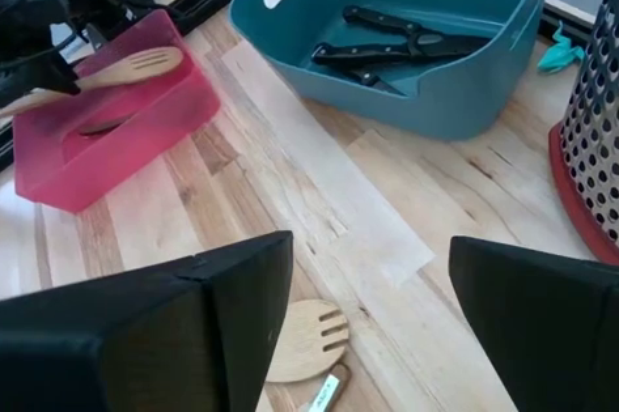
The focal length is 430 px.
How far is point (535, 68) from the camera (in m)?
0.403
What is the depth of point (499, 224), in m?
0.341
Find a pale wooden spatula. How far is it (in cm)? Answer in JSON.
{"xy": [313, 340], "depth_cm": 34.3}
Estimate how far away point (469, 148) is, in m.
0.385
